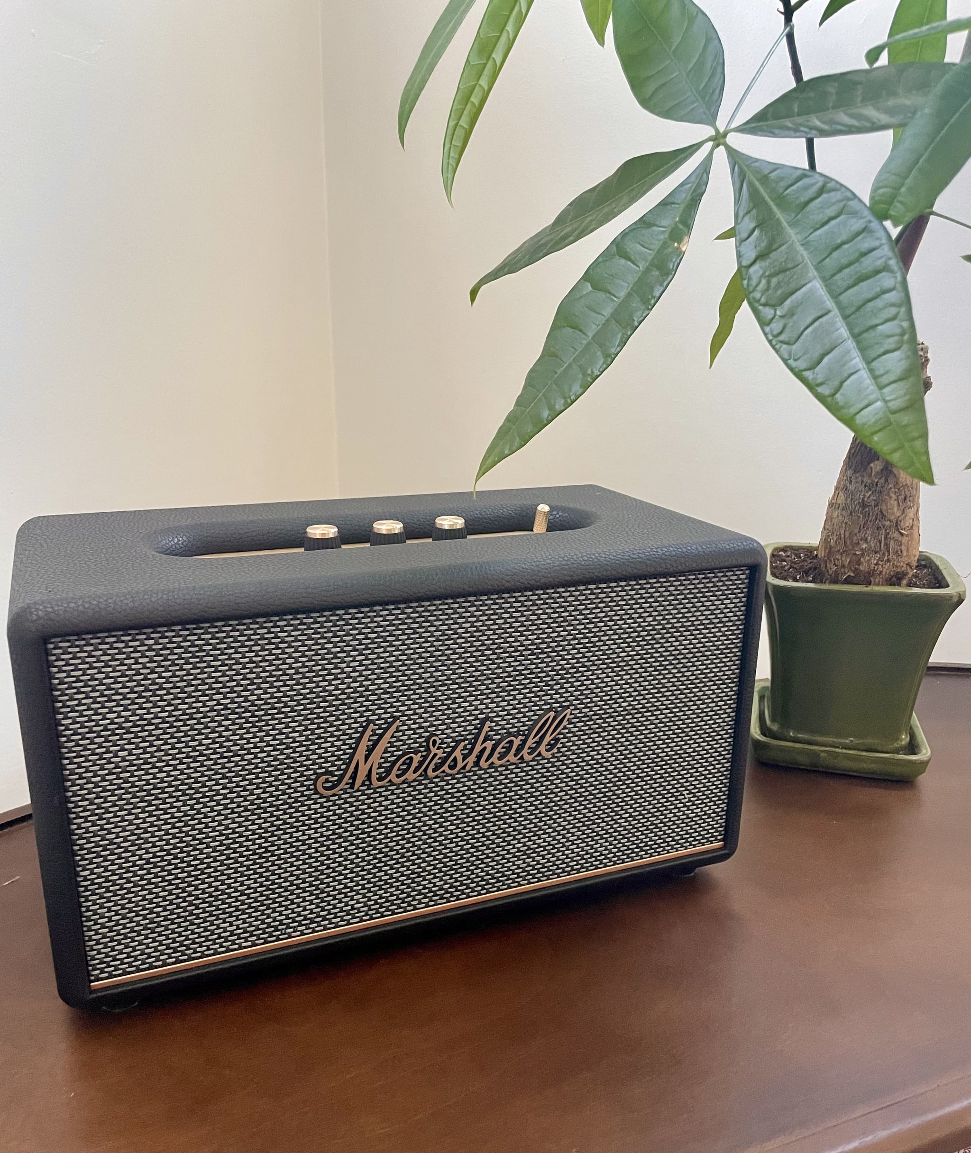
The overall length of the brass trim strip @ (396, 919) works out to 0.316 meters.
A ruler laid along the speaker grille cloth @ (301, 712) would read about 0.314 meters.
The estimated distance from the brass trim strip @ (396, 919) to the speaker grille cloth @ (301, 712) is 0.122 meters.
Checking the green ceramic pot @ (852, 658) against the brass trim strip @ (396, 919), the one with less depth is the brass trim strip.
